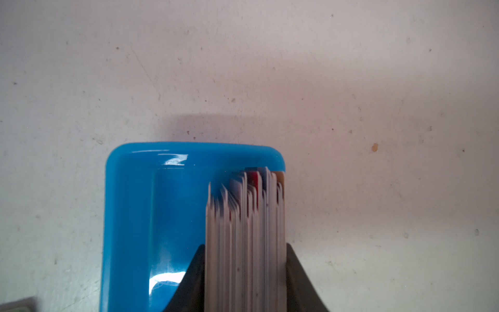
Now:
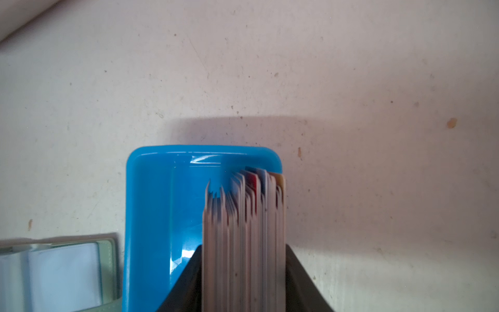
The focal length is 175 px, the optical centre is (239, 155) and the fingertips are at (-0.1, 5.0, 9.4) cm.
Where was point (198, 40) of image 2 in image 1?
[147, 57]
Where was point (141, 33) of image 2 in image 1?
[71, 41]
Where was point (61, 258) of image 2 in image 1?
out of view
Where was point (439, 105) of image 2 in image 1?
[365, 133]
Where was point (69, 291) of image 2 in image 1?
out of view
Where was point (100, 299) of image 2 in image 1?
out of view
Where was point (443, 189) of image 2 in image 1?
[372, 202]
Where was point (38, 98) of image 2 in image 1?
out of view
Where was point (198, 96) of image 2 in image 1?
[148, 119]
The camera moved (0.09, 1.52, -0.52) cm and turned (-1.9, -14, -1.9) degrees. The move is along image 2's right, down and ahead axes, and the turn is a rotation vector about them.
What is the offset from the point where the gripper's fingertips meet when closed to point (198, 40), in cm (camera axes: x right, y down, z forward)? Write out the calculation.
In image 1: (147, 57)
Lens distortion: small, but non-square pixels can throw off triangulation
Depth by eye ≈ 15.0 cm
Right of the camera ≈ -3.4 cm
Down from the camera ≈ -9.3 cm
From the fingertips = (right, down, depth) - fingertips = (-3.4, -9.3, 15.0) - (-0.1, 5.0, 9.4) = (-3.3, -14.3, 5.6) cm
Would the fingertips close on that exact spot? no
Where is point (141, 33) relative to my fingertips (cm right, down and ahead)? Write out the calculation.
In image 1: (71, 41)
Lens distortion: small, but non-square pixels can throw off triangulation
Depth by eye ≈ 15.6 cm
Right of the camera ≈ -8.7 cm
Down from the camera ≈ -10.2 cm
From the fingertips = (right, down, depth) - fingertips = (-8.7, -10.2, 15.6) - (-0.1, 5.0, 9.4) = (-8.6, -15.2, 6.2) cm
Would the fingertips close on that exact spot? no
